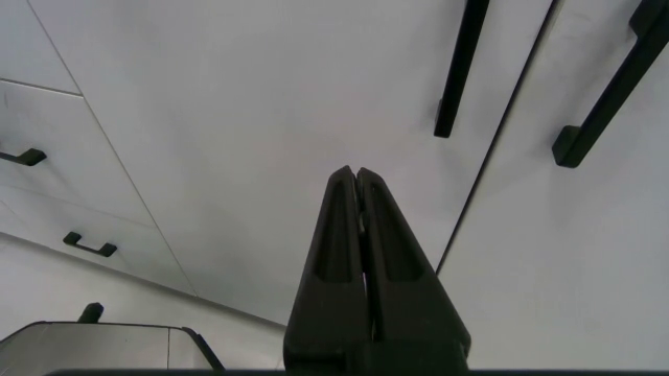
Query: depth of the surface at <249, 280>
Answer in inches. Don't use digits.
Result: twenty-one inches
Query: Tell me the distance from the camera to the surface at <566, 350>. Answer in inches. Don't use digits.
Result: sixteen inches
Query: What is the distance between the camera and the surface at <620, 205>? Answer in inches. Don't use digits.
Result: ten inches
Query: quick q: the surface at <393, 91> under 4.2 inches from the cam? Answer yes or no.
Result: no
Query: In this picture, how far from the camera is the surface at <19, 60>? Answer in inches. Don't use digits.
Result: thirteen inches
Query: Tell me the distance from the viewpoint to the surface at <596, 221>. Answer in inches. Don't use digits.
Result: ten inches
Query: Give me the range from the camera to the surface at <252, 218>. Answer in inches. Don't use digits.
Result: sixteen inches
